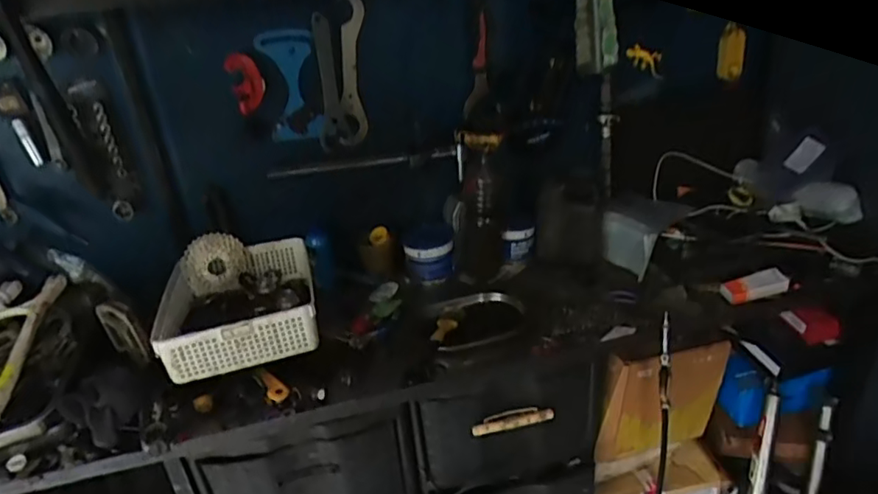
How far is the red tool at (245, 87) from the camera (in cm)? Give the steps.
Edge pixels: (232, 52), (254, 112)
Physical size across the line of sight ≈ 11.5 cm
Size in pixels = sqrt((254 - 232)^2 + (112 - 52)^2) = 64 px
Focal length ≈ 580 px
Depth = focal length * physical size / size in pixels = 580 * 11.5 / 64 = 104.2 cm
